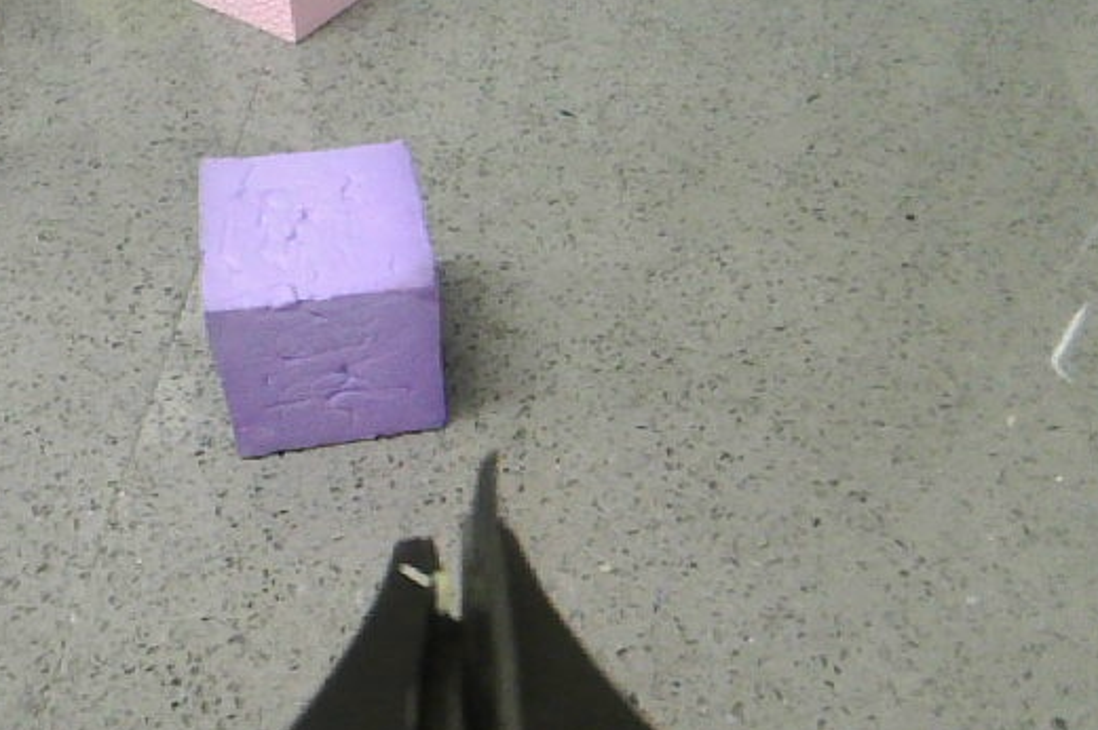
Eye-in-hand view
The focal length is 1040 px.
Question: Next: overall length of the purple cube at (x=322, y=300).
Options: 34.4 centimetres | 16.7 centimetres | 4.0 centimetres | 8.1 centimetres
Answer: 8.1 centimetres

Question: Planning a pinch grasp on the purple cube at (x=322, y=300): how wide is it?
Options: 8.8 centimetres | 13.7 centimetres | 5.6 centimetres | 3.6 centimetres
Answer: 5.6 centimetres

